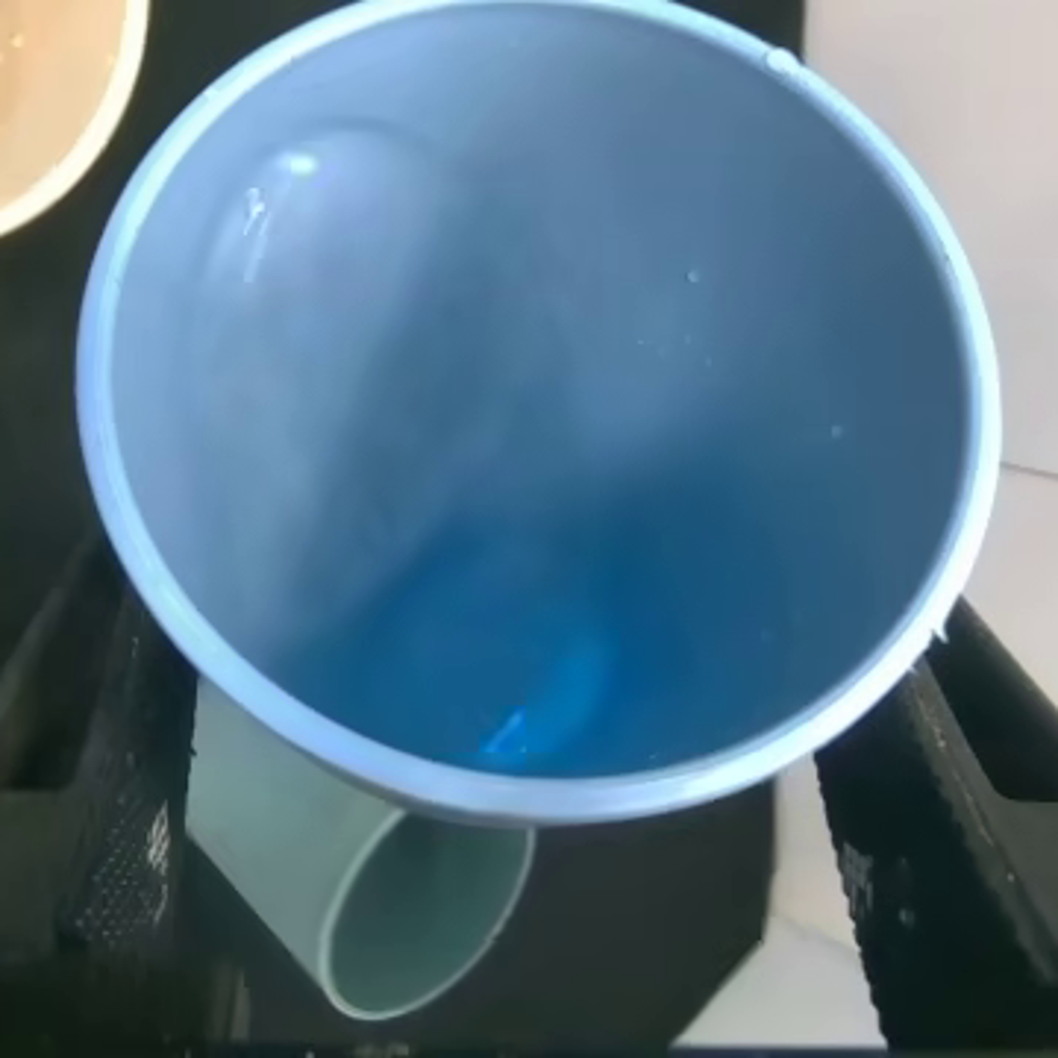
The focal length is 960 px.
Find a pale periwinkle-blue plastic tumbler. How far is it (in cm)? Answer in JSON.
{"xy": [539, 392], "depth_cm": 13.1}
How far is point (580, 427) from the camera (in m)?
0.132
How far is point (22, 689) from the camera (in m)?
0.082
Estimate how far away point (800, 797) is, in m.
0.644
